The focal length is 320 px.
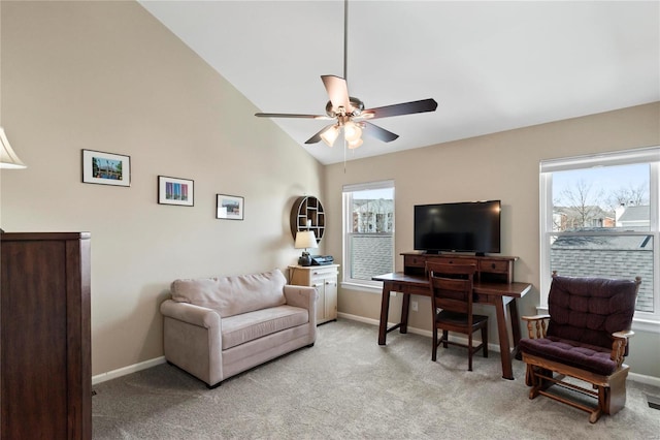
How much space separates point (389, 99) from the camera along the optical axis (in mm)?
3385

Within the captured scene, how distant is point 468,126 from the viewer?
360cm

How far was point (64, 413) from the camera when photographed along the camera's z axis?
119cm

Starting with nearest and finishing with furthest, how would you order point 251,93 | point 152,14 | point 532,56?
point 532,56, point 152,14, point 251,93

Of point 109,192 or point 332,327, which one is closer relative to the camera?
point 109,192

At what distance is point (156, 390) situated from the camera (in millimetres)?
2664

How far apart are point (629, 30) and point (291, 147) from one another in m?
3.55

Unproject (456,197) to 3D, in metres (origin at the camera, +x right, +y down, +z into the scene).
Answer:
(1.52, -0.27, 3.89)

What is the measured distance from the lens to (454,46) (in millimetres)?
2613

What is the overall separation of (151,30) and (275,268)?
9.67 ft

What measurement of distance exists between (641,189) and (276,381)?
12.1ft

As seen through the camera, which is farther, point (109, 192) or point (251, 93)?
point (251, 93)

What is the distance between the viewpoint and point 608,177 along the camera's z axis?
3082mm

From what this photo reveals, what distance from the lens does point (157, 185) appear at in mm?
3203

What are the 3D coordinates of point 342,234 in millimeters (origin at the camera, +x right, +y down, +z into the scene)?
(198, 230, 4980)

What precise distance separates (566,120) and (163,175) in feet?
13.3

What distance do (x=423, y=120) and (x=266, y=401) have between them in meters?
3.14

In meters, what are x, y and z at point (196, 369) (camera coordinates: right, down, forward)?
(-1.15, 1.28, 2.78)

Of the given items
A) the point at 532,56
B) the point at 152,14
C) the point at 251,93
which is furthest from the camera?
the point at 251,93

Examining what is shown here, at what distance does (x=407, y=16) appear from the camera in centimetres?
246

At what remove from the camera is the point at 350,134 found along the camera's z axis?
2.40 m

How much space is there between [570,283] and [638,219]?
0.88 m

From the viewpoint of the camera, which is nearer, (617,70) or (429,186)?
(617,70)
